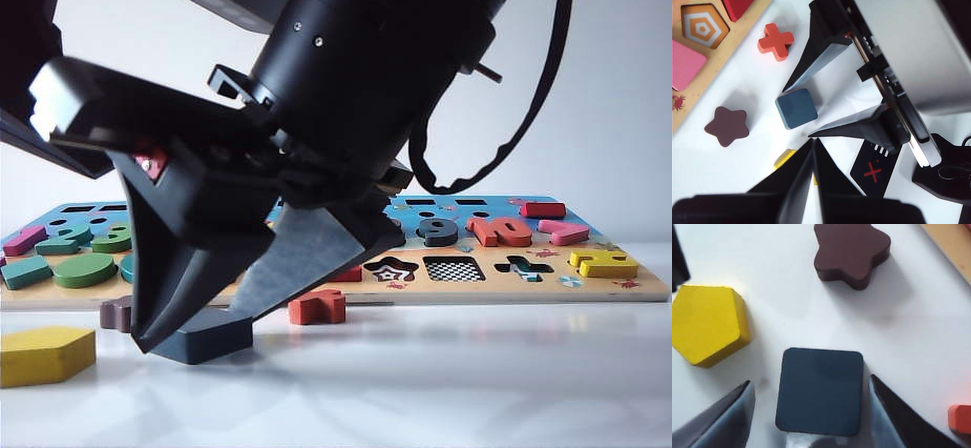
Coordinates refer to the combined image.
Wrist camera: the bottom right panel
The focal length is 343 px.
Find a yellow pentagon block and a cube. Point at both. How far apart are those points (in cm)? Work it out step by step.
Yellow pentagon block: at (706, 325), depth ≈ 14.5 cm
Cube: at (820, 390), depth ≈ 13.4 cm
Gap in the image plane ≈ 5.4 cm
Depth gap = 14.5 - 13.4 = 1.1 cm
Total distance = √(gap in the image plane² + depth gap²) = √(5.4² + 1.1²) = 5.5 cm
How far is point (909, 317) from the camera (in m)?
0.150
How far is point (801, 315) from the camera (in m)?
0.156
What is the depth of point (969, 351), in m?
0.144
